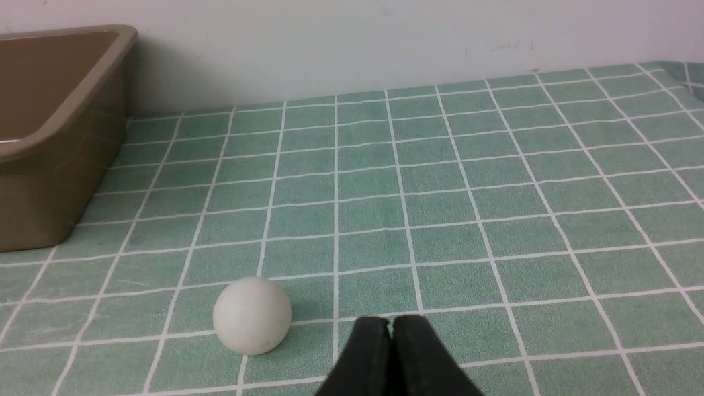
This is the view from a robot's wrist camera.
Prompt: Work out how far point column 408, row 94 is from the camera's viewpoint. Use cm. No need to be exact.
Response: 58 centimeters.

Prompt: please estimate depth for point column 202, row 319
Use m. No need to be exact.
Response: Looks like 0.35 meters.

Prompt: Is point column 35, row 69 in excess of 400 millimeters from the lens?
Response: yes

